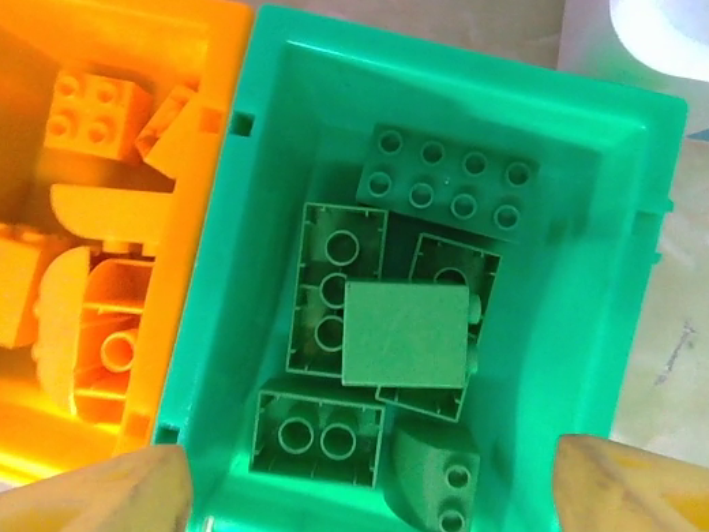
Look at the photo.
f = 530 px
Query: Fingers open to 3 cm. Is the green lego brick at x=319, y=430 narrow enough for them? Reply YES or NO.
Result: NO.
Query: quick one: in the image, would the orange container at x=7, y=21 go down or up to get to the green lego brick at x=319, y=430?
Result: Down.
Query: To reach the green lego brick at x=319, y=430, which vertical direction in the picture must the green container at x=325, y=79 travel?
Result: Down.
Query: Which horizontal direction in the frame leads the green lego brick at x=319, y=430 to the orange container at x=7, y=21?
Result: Left.
